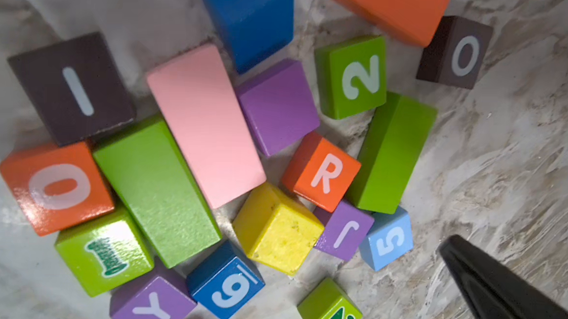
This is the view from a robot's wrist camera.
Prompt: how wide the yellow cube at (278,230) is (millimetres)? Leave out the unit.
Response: 39

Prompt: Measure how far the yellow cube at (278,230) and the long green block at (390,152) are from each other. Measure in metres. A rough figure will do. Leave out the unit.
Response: 0.08

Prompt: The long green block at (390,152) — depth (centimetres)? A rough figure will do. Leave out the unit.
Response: 18

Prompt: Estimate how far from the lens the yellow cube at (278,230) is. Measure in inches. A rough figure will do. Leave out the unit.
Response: 6

